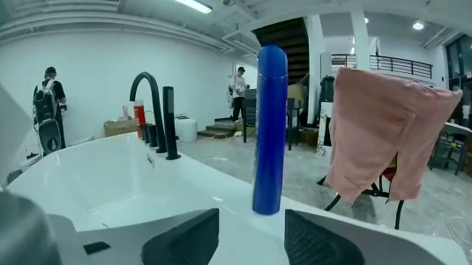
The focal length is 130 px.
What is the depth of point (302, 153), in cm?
205.3
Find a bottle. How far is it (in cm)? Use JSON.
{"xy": [269, 131], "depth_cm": 12.5}
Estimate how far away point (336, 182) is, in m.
0.663
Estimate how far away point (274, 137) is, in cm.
12.6
